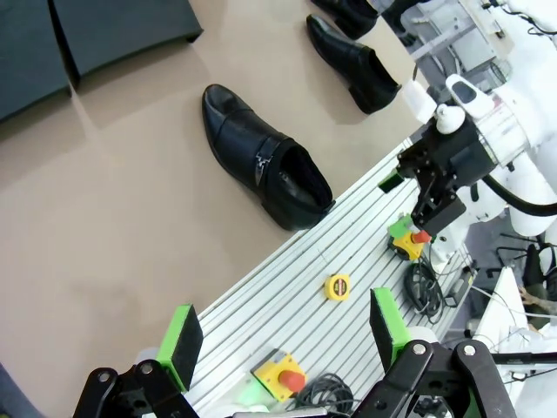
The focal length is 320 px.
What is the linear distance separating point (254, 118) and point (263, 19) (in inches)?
11.97

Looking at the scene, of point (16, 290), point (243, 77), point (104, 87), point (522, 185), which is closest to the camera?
point (16, 290)

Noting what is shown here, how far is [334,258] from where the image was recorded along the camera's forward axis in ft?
2.374

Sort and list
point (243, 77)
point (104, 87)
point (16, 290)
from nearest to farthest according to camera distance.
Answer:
point (16, 290)
point (104, 87)
point (243, 77)

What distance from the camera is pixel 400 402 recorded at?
0.072 metres

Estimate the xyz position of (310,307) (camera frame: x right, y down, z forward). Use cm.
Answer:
(6.3, 20.4, 66.8)

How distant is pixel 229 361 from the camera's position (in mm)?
559

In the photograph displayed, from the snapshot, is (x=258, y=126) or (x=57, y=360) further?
(x=258, y=126)

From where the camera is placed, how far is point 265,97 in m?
0.552

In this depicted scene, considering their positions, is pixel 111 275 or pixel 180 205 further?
pixel 180 205

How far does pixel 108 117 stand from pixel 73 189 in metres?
0.121

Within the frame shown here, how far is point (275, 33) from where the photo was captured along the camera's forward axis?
1.968 feet

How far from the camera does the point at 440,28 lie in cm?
299.0

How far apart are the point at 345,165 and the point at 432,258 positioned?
478 millimetres

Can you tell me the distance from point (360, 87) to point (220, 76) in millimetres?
301

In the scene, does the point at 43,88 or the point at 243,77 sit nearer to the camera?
the point at 43,88

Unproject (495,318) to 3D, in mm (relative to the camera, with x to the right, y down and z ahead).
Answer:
(733, 357, 867)

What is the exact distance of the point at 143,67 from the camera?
449 mm

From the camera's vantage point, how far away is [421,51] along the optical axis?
198.9 centimetres

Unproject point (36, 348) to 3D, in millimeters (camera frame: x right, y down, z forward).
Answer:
(-323, 177, 298)

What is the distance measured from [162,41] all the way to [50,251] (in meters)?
0.344

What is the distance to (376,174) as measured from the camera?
2.771ft

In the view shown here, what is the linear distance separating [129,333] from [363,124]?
600mm
